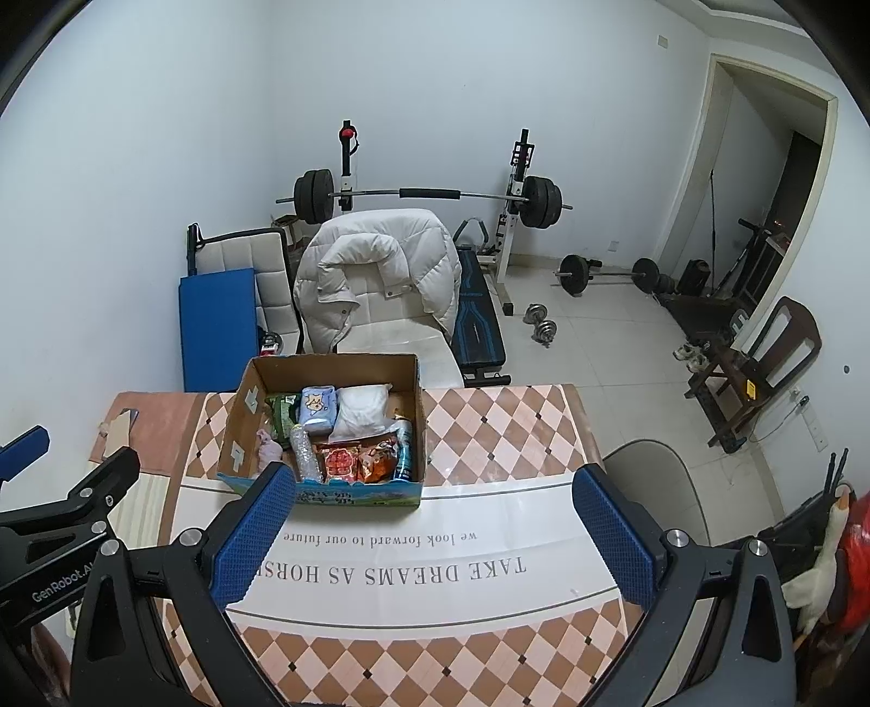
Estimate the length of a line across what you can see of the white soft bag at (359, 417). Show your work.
Physical size ≈ 9.7 cm
Endpoints: (358, 386), (361, 438)
Apparent size = √((361 - 358)² + (438 - 386)²) = 52 px
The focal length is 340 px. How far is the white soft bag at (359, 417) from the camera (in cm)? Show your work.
Distance = focal length × physical size / apparent size = 340 × 9.7 / 52 = 63.4 cm
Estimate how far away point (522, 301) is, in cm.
211.6
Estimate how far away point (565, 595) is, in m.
0.431
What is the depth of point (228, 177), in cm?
110.8
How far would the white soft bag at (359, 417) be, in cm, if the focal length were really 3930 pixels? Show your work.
Distance = focal length × physical size / apparent size = 3930 × 9.7 / 52 = 733.1 cm
